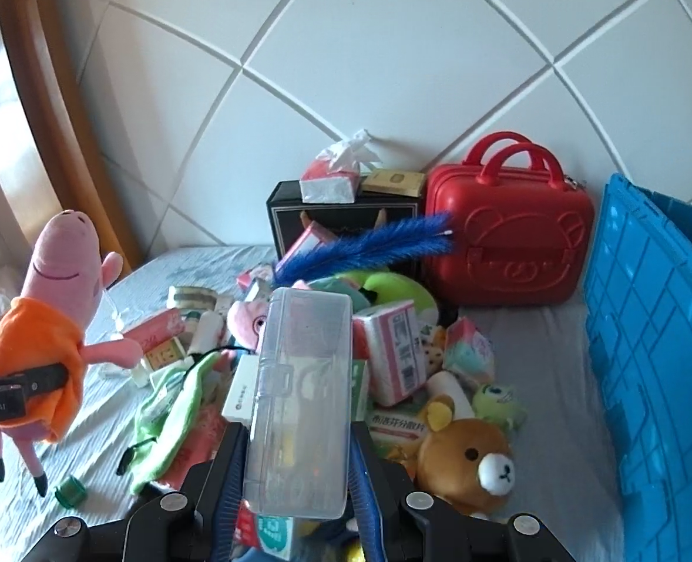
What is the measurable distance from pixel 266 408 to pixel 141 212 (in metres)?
1.046

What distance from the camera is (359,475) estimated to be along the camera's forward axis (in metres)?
0.087

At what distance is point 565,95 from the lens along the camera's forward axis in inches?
21.53

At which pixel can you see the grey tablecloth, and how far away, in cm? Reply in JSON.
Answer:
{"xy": [538, 348], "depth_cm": 55.9}

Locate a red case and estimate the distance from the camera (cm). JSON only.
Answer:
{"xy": [503, 229], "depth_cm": 54.2}

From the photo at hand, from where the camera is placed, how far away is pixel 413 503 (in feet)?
0.230

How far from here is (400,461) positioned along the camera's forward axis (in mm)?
385

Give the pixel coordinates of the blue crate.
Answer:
(668, 407)

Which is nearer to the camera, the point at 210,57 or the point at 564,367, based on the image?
the point at 564,367

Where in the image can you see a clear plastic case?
[297,400]

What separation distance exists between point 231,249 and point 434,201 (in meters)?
0.564

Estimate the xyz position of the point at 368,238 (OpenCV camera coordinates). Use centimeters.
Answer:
(3.6, -6.9, 58.5)

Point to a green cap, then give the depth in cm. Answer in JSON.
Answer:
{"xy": [72, 492], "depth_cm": 35.5}

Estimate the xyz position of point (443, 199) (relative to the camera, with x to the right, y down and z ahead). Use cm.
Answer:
(15.5, -13.1, 55.2)

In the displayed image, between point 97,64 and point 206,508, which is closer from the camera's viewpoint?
point 206,508

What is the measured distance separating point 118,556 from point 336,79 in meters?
0.754

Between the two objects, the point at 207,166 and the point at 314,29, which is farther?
the point at 207,166

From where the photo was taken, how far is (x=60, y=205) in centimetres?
78.1

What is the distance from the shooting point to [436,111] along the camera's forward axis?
2.123ft

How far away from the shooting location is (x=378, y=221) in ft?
2.123

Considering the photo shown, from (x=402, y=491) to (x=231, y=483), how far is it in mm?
44

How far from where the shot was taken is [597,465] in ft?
1.214
